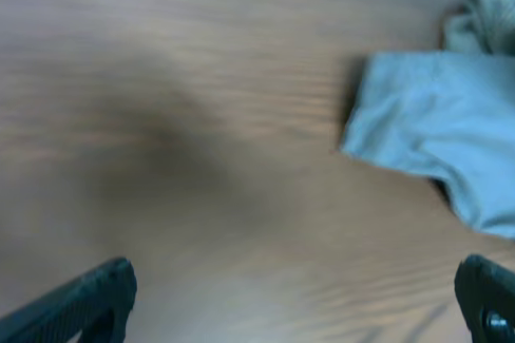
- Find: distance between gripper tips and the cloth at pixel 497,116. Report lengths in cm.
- 35 centimetres
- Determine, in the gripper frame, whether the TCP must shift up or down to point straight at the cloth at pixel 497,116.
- down
